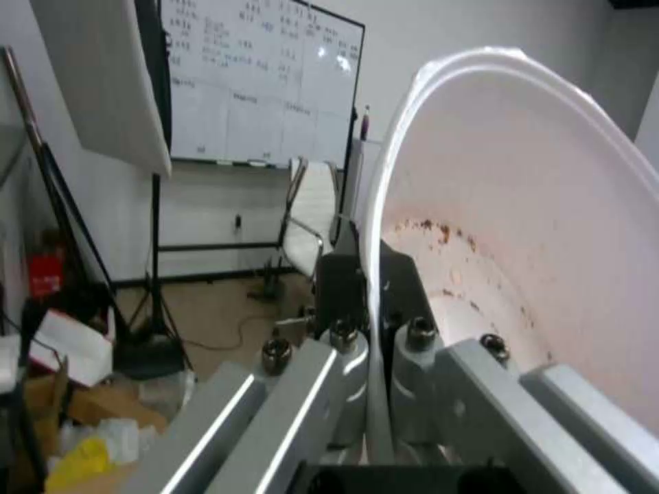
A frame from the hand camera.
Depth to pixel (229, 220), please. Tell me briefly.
Pixel (229, 220) sits about 2.88 meters away.
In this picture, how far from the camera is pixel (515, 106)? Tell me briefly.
It's roughly 0.21 meters from the lens.
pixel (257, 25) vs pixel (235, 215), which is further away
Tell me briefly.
I'd go with pixel (235, 215).
